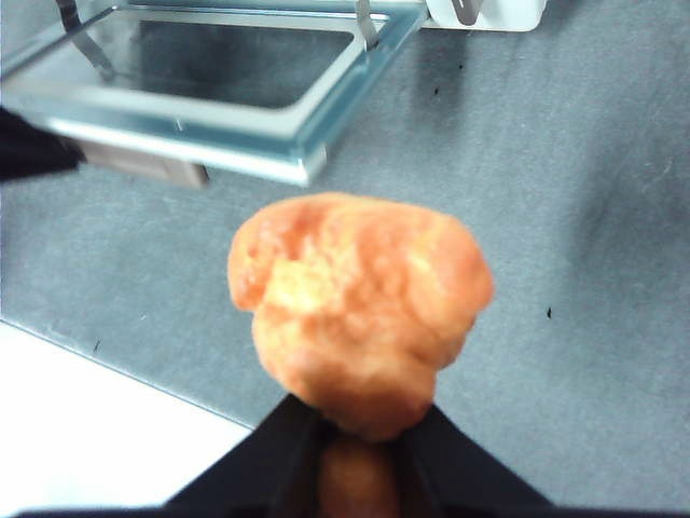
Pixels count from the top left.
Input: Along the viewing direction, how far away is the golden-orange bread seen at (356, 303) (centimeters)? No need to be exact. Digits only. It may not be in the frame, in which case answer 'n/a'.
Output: 9
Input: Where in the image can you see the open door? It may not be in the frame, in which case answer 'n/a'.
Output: (217, 141)
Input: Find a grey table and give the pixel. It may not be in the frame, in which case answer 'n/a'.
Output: (561, 216)
